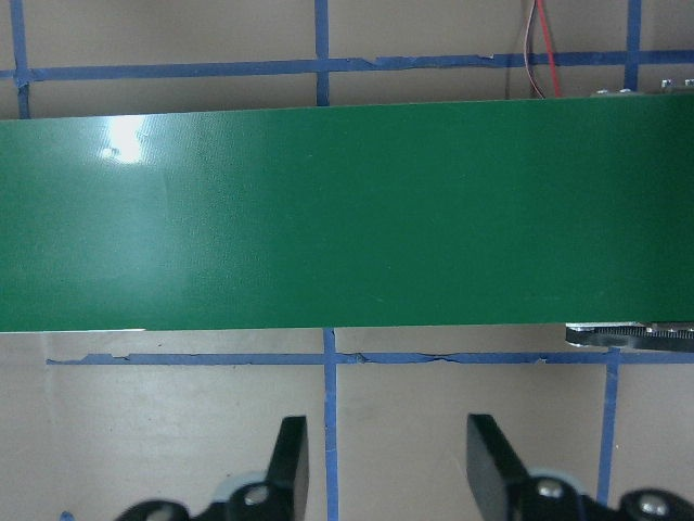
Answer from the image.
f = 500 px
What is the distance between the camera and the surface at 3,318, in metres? It's about 0.362 metres away.
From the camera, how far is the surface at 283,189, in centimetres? Roughly 34.2 centimetres.
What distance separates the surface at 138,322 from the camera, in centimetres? 35.9 centimetres, roughly.
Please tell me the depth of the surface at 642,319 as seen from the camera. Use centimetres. 34.2 centimetres, roughly.
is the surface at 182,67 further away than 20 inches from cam No.
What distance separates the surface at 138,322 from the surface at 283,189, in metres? It comes to 0.142 metres.
